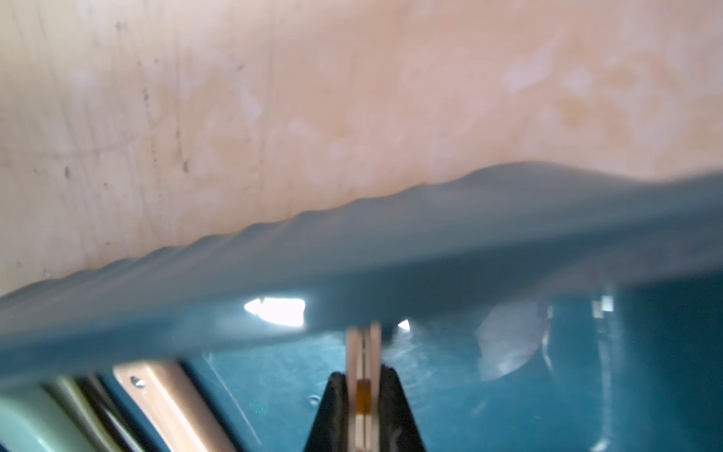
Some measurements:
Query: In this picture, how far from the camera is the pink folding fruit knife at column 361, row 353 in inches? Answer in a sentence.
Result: The distance from the camera to the pink folding fruit knife at column 361, row 353 comes out to 3.7 in.
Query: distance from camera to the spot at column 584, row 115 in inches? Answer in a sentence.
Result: From the viewpoint of this photo, the spot at column 584, row 115 is 3.1 in away.
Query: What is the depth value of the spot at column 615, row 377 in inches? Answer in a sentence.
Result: The spot at column 615, row 377 is at a depth of 3.7 in.
